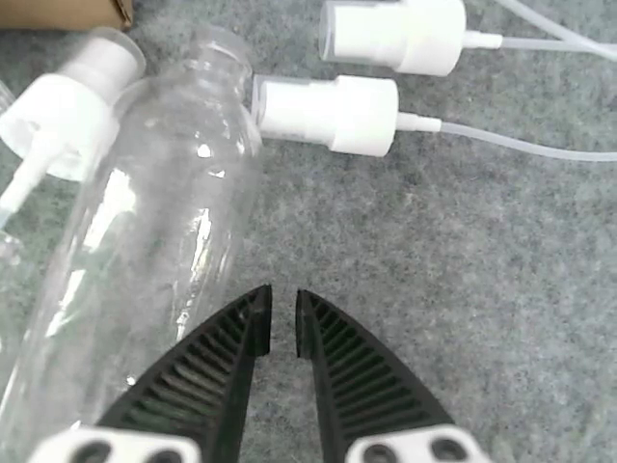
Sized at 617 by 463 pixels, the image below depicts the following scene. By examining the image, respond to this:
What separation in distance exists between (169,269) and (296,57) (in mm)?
81

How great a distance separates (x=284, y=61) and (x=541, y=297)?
4.69 inches

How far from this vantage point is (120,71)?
129 mm

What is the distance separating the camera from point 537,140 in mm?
155

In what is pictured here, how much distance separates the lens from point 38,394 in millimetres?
127

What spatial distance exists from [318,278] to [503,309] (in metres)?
0.064

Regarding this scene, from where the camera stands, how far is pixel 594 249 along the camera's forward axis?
15.5 cm

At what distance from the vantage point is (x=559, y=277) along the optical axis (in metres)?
0.152

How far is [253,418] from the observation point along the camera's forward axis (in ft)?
0.444

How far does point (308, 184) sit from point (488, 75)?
0.076m

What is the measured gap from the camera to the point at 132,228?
13.2cm

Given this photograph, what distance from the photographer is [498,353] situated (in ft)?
0.482

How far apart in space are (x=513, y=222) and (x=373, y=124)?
0.064 meters

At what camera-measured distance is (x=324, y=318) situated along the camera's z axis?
0.380 feet

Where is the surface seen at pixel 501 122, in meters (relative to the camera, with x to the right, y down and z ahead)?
(0.065, -0.039, 0.154)

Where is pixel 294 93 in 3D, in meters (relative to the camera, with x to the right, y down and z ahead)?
(-0.007, -0.042, 0.130)

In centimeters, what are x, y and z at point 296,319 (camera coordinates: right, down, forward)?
(-0.6, 2.6, 12.8)

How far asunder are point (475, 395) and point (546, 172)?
0.081m
